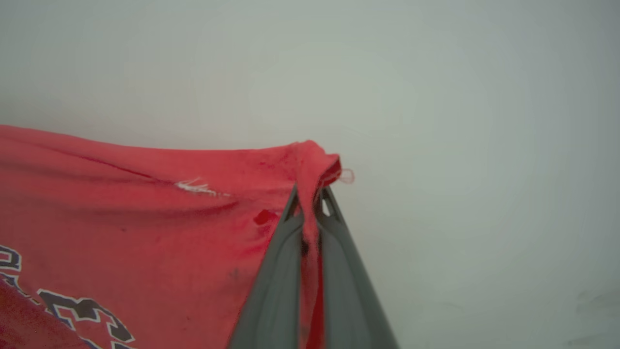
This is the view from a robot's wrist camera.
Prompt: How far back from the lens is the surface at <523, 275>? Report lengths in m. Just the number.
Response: 0.268

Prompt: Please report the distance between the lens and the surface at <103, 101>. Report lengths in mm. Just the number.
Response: 235

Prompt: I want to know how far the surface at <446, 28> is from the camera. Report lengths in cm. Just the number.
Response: 18.5

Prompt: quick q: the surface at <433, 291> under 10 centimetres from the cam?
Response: no

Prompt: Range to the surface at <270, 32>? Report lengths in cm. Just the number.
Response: 19.8

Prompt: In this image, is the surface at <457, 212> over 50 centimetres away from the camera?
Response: no

